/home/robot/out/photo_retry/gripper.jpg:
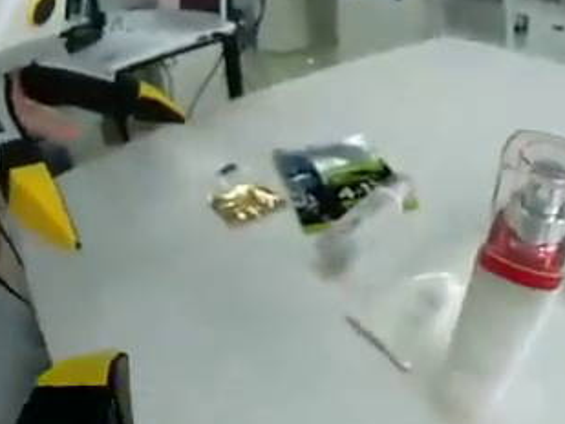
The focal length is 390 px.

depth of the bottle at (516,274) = 125 mm.
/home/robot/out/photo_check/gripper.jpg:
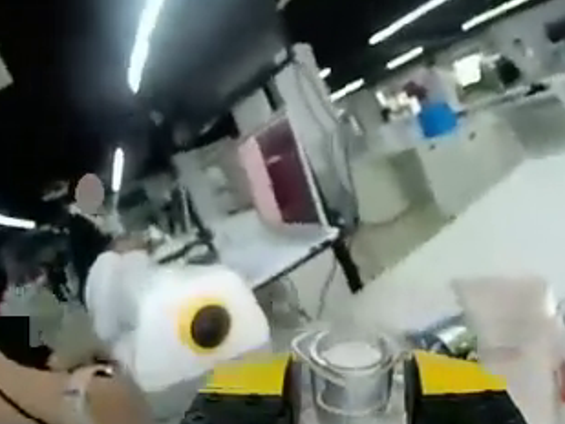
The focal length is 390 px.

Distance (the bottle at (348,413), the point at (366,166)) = 3836 mm.
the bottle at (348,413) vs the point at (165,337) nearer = The bottle at (348,413).
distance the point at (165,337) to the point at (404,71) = 5328 mm.
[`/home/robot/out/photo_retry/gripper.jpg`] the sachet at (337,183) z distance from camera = 407 mm.
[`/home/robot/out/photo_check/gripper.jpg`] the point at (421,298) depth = 590 mm.
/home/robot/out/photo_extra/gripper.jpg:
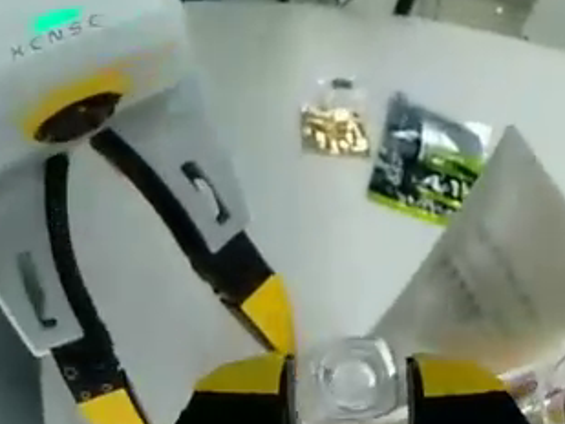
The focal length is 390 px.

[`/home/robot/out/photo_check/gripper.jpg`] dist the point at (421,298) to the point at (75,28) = 3145 mm.
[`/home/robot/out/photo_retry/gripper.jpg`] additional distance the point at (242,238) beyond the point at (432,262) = 57 mm.
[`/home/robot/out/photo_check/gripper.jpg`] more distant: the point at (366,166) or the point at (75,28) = The point at (366,166).
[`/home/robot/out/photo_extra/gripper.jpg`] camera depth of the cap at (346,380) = 118 mm.
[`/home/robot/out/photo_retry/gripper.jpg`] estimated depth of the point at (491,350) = 151 mm.
